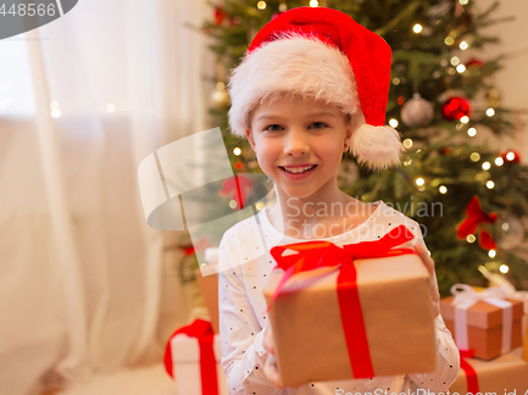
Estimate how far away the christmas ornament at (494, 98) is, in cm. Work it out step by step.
Opposite edges: (493, 86), (493, 107)
True size ≈ 10.3 cm
Size in pixels = 107 − 86 = 21 px
Focal length ≈ 410 px
Depth = focal length × true size ÷ size in pixels = 410 × 10.3 ÷ 21 = 201.1 cm
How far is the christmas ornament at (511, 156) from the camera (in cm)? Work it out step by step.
Opposite edges: (499, 155), (520, 156)
True size ≈ 8.6 cm
Size in pixels = √((520 − 499)² + (156 − 155)²) = 21 px
Depth = focal length × true size ÷ size in pixels = 410 × 8.6 ÷ 21 = 167.9 cm
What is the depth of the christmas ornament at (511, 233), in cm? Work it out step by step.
Opposite edges: (509, 213), (509, 249)
True size ≈ 15.3 cm
Size in pixels = 249 − 213 = 36 px
Depth = focal length × true size ÷ size in pixels = 410 × 15.3 ÷ 36 = 174.2 cm
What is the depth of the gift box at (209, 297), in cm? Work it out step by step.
Opposite edges: (214, 272), (215, 333)
True size ≈ 21.3 cm
Size in pixels = √((215 − 214)² + (333 − 272)²) = 61 px
Depth = focal length × true size ÷ size in pixels = 410 × 21.3 ÷ 61 = 143.2 cm
